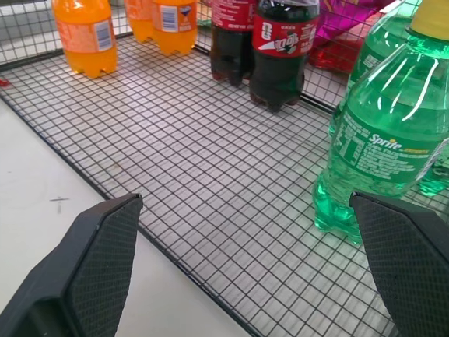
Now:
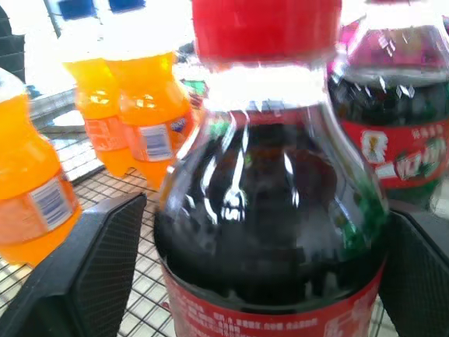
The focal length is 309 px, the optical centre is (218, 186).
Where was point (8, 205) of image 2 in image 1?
[82, 28]
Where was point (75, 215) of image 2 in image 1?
[113, 49]
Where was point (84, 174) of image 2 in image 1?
[116, 35]
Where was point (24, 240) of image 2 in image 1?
[85, 52]
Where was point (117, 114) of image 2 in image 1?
out of view
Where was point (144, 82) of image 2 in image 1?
out of view
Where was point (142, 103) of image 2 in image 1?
out of view
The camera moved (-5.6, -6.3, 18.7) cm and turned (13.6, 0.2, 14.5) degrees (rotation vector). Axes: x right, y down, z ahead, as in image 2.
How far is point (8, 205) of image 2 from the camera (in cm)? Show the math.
Match in image 1: (82, 28)
Lens distortion: small
Without the rotation = (82, 28) rotated by (-13.6, -0.2, -14.5) degrees = (67, 146)
Parallax in x = 67 - 8 = 59 px
Pixels from centre = 67 - 218 = -151 px
Depth = (focal length × move right - pixels from centre × move ahead) / parallax = (309 × (-5.6) - (-151) × 18.7) / 59 = (-1730.4 - (-2823.7)) / 59 = 1093.3 / 59 = 18.5 cm
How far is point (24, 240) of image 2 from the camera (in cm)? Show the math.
Match in image 1: (85, 52)
Lens distortion: small
Without the rotation = (85, 52) rotated by (-13.6, -0.2, -14.5) degrees = (73, 166)
Parallax in y = 166 - 240 = -74 px
Pixels from centre = 166 - 186 = -20 px
Depth = (focal length × move down - pixels from centre × move ahead) / parallax = (309 × (-6.3) - (-20) × 18.7) / (-74) = (-1946.7 - (-374)) / (-74) = -1572.7 / (-74) = 21.3 cm
